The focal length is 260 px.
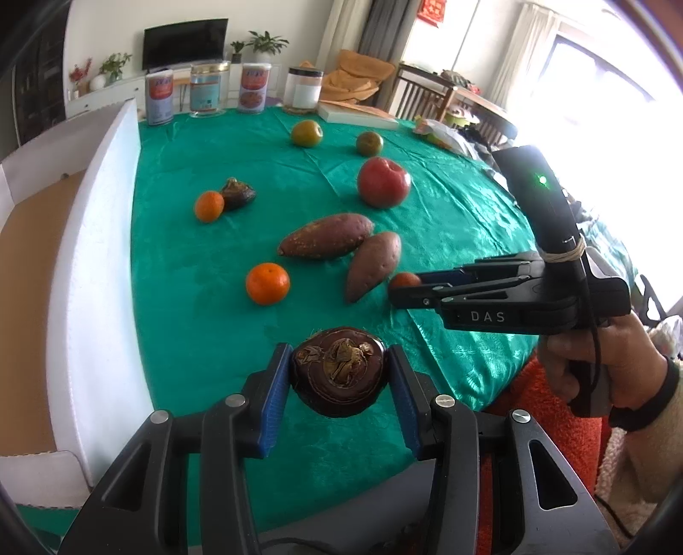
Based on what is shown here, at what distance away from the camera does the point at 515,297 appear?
4.99 inches

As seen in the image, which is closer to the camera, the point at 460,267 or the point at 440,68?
the point at 460,267

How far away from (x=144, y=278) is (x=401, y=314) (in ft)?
0.760

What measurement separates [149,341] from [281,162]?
0.299m

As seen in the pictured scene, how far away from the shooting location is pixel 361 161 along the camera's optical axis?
0.412 m

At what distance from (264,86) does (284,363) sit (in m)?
0.583

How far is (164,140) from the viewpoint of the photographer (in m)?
0.342

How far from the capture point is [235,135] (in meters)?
0.386

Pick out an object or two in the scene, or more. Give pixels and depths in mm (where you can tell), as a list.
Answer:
- dark brown water chestnut [340,372]
- cardboard box [26,277]
- white foam board [98,256]
- green tablecloth [205,298]: 192 mm

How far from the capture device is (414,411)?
0.075 m

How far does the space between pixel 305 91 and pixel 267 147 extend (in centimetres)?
23.6

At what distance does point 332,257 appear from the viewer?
241 mm

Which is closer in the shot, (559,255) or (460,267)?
(559,255)

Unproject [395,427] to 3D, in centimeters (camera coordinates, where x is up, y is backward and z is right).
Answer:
(-10.4, -16.3, 4.0)

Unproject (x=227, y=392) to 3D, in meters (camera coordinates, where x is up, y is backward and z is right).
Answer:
(-0.074, -0.153, -0.073)

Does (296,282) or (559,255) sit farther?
(296,282)

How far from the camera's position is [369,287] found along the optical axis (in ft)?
0.723

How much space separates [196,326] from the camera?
0.574 ft
